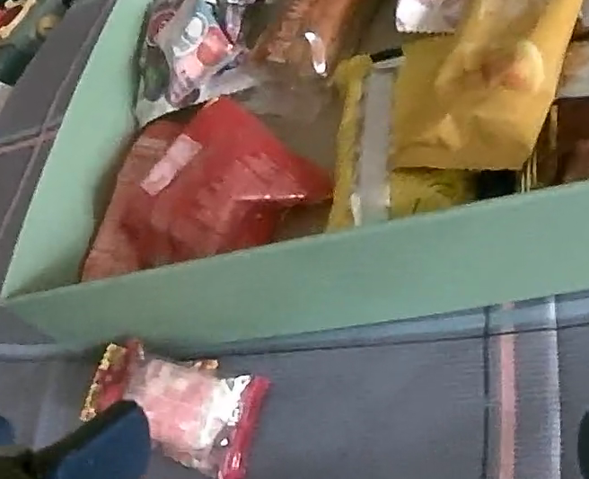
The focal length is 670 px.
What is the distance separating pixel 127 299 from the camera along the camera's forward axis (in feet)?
0.792

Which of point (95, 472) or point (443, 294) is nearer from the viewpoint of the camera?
point (95, 472)

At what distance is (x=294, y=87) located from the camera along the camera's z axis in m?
0.304

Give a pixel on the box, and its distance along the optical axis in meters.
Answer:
[425, 247], 0.191 meters

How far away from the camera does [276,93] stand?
12.14 inches

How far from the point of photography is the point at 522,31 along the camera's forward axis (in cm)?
22.7

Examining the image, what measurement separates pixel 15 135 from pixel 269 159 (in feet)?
0.939

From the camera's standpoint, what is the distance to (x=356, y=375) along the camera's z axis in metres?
0.230

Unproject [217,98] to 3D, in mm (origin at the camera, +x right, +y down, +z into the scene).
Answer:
(-37, -66, 309)

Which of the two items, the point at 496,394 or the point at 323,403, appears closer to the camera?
the point at 496,394

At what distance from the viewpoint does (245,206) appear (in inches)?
10.07

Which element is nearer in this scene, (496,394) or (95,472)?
(95,472)

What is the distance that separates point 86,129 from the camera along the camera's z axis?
0.331 m

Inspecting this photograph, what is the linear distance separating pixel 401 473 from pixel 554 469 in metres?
0.049

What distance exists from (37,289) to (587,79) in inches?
9.57

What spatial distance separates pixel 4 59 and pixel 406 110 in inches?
24.97

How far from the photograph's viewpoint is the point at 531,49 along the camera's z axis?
8.61 inches

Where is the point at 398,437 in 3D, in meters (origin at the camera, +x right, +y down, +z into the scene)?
(0.033, 0.065, 0.210)
